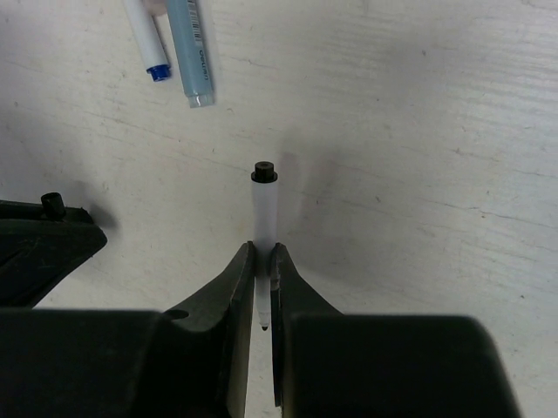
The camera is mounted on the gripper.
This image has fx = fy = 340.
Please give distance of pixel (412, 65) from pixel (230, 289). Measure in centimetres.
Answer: about 10 centimetres
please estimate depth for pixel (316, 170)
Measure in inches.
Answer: about 6 inches
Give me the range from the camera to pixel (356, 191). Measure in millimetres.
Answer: about 141 millimetres
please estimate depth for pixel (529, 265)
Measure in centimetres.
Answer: about 13 centimetres
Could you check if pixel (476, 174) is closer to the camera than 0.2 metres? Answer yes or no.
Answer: yes
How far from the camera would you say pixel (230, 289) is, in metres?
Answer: about 0.10 metres
